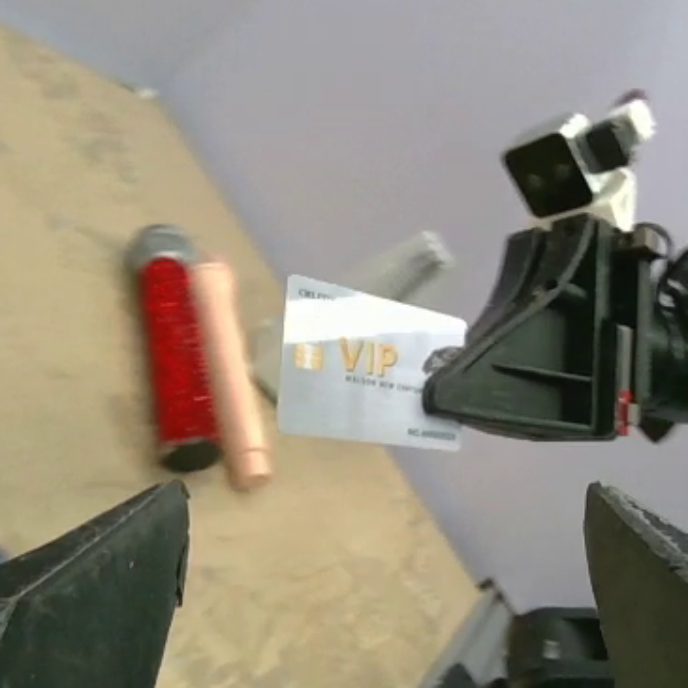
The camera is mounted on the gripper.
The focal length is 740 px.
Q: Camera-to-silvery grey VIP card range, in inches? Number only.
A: 10.5
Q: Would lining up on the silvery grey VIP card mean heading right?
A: nope
